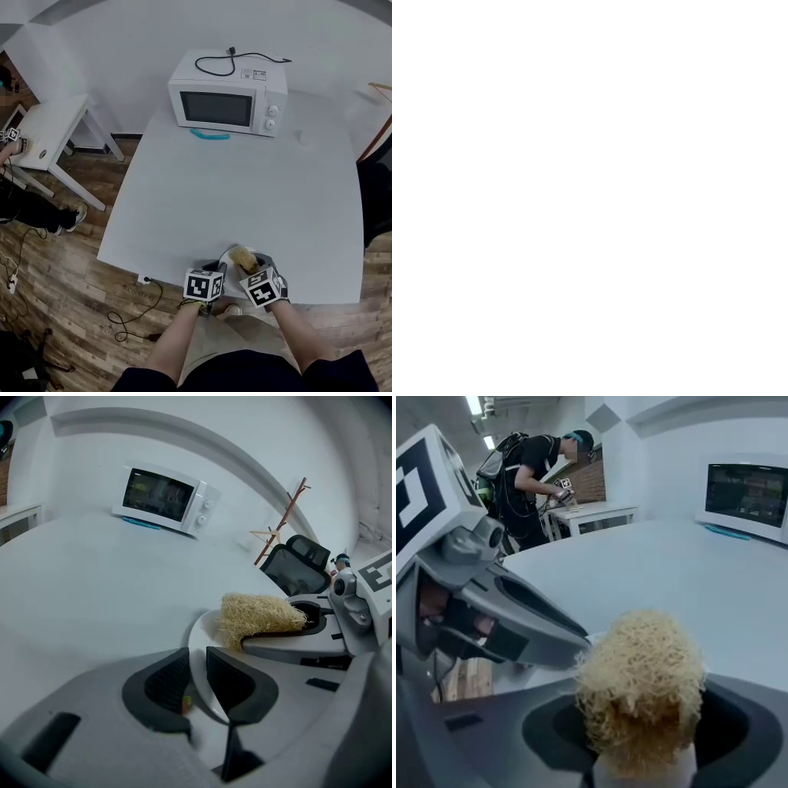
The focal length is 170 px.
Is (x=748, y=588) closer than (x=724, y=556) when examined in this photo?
Yes

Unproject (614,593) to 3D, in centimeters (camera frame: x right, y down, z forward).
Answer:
(3.2, 0.2, 23.7)

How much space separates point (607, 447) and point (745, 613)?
1798mm

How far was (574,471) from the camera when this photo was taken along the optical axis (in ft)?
8.10

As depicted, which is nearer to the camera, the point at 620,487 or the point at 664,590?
the point at 664,590

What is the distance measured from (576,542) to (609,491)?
1.33 metres

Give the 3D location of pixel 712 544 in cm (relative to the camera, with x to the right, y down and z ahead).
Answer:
(28.5, -11.9, 32.1)

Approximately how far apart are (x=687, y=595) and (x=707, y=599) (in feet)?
0.09

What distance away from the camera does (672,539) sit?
39.4 cm

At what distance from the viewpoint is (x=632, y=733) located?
0.07m

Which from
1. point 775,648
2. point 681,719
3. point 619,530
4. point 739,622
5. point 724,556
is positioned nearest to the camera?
point 681,719

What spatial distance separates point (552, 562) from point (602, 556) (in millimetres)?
114

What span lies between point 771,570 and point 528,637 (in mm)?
374

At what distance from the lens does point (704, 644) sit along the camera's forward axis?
12.8 centimetres

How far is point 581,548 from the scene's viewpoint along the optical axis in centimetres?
43.9

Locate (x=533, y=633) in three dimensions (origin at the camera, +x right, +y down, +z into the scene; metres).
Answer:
(-0.038, 0.027, 0.111)

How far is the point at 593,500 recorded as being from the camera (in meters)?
2.19

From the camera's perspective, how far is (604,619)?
19.8cm

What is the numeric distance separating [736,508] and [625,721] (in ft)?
1.87

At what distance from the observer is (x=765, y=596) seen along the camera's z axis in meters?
0.14

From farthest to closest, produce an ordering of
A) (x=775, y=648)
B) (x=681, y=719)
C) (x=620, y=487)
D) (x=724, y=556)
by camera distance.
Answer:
(x=620, y=487) → (x=724, y=556) → (x=775, y=648) → (x=681, y=719)

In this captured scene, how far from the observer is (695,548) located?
0.32 m

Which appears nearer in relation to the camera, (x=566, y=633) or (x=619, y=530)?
(x=566, y=633)
